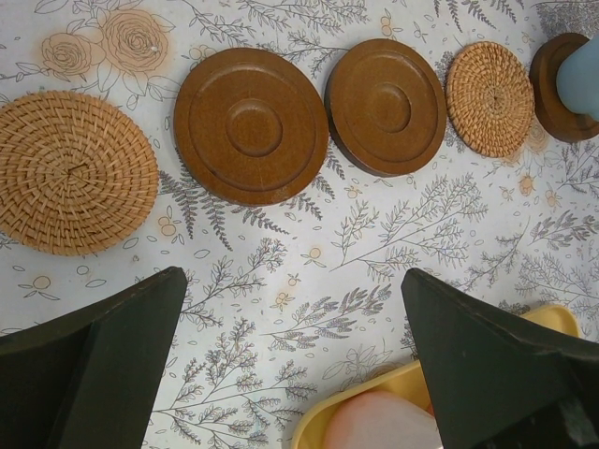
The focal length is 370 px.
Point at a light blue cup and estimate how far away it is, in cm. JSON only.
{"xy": [578, 70], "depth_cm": 33.3}
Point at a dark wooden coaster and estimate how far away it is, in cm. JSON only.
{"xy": [253, 133], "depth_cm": 25.4}
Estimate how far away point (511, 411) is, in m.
0.075
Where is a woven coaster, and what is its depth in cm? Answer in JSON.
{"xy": [80, 168], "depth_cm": 21.7}
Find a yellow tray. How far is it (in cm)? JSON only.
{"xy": [404, 381], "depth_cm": 29.7}
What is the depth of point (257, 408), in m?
0.258
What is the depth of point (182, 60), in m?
0.244
